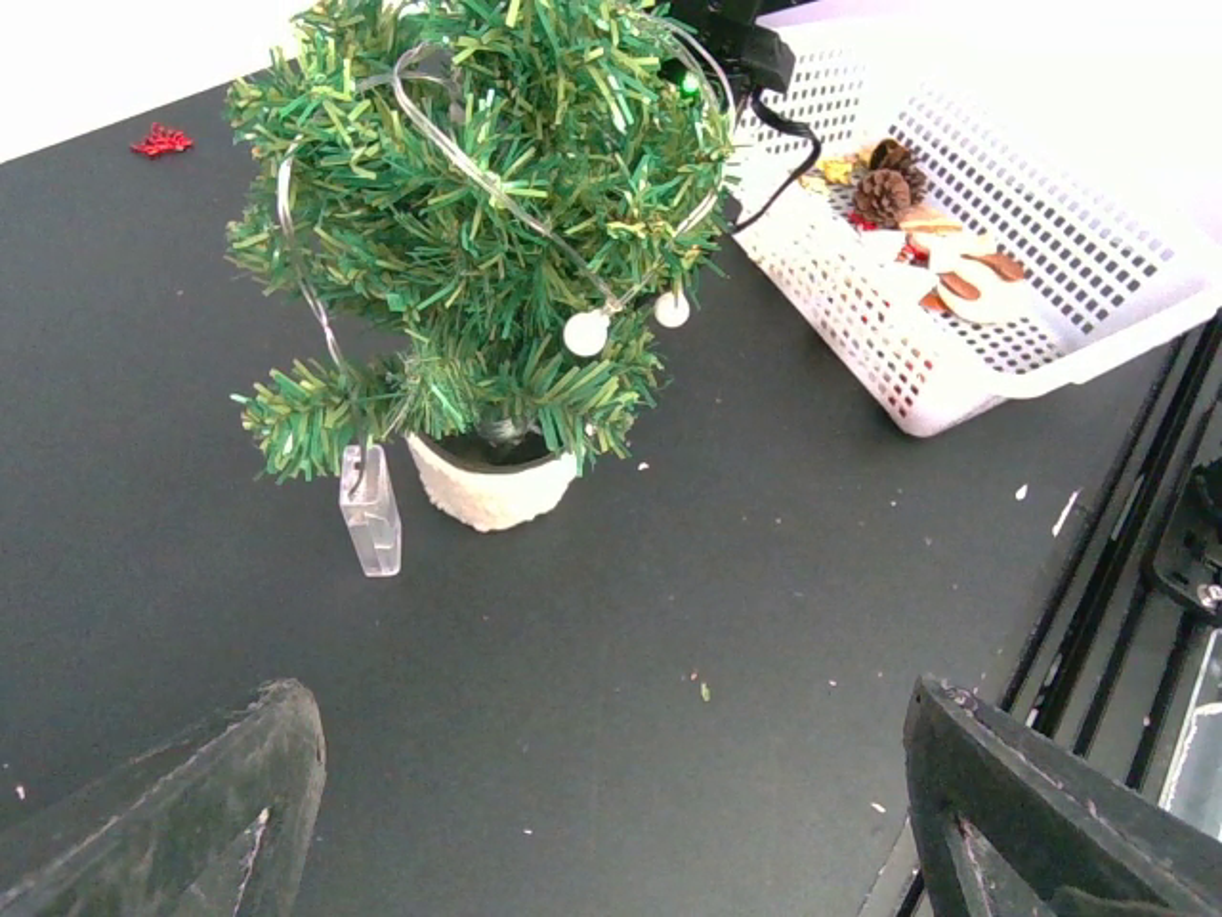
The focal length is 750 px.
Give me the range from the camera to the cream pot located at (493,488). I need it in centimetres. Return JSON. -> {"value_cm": 37.1}
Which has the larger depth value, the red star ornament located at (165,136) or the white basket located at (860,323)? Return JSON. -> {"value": "red star ornament"}
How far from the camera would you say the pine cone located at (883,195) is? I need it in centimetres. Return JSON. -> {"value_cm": 60.4}
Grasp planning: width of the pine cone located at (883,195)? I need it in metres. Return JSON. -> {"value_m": 0.042}
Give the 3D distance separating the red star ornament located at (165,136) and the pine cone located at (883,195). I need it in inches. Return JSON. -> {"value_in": 22.0}
